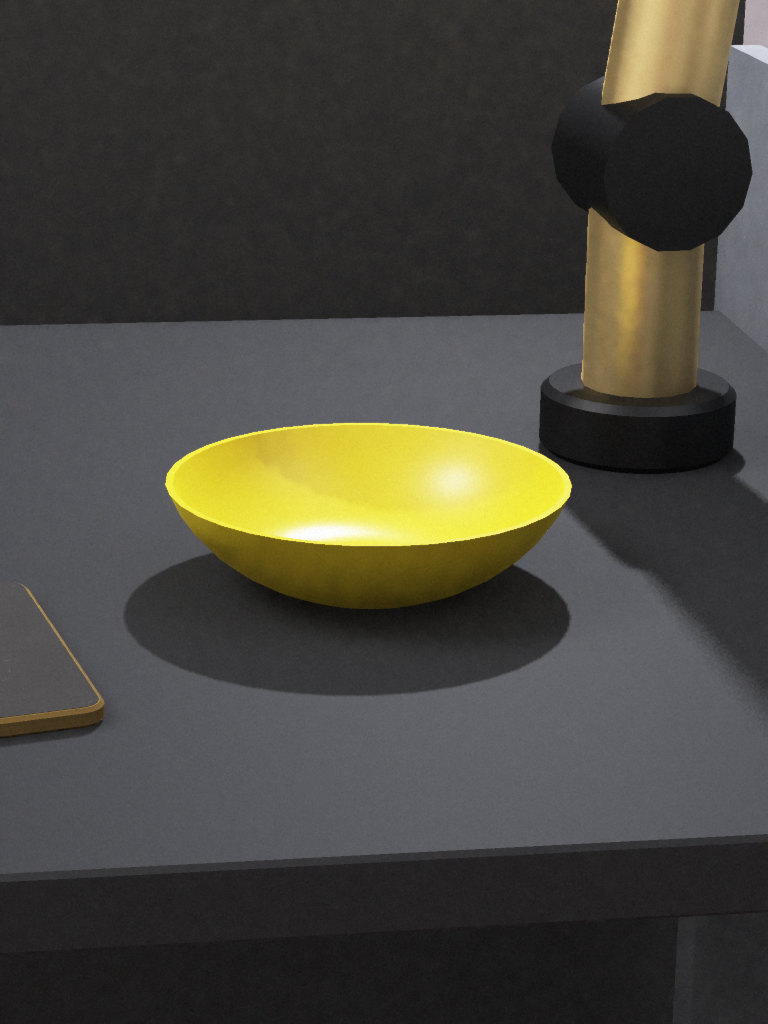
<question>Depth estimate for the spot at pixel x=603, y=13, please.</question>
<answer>155 cm</answer>
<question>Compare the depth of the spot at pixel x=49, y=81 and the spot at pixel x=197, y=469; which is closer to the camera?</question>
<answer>the spot at pixel x=197, y=469</answer>
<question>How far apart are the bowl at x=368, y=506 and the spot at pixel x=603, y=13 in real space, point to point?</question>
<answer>54 cm</answer>
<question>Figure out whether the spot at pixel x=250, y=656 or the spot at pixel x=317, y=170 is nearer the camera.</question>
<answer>the spot at pixel x=250, y=656</answer>
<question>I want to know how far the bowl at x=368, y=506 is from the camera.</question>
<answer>114 cm</answer>
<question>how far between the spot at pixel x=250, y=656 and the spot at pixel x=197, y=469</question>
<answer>14 cm</answer>
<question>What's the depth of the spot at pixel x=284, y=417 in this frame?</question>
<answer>132 cm</answer>
